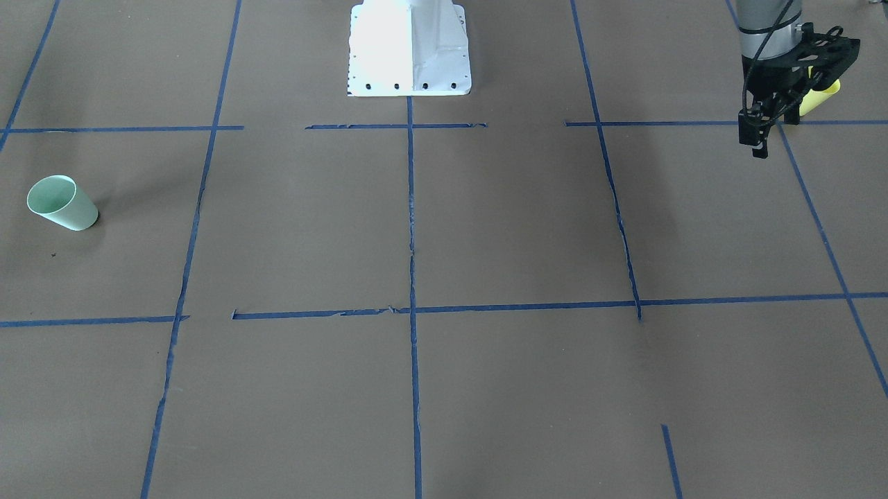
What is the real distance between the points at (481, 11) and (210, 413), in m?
1.02
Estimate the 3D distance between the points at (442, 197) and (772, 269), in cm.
63.3
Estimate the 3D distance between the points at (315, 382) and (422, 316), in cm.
20.5
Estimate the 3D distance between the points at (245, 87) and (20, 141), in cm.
43.3
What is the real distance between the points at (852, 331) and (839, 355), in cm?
5.3
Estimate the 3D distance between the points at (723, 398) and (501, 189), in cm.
52.9
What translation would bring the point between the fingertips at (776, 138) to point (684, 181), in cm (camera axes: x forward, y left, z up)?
17.2, 6.8, -4.6
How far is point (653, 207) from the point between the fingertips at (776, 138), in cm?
22.6
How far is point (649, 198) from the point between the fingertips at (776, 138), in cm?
22.9
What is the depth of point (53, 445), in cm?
72.6
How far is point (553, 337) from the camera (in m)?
0.83
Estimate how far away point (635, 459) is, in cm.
74.5
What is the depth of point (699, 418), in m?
0.78
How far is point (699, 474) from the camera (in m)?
0.75
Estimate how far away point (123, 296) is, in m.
0.82
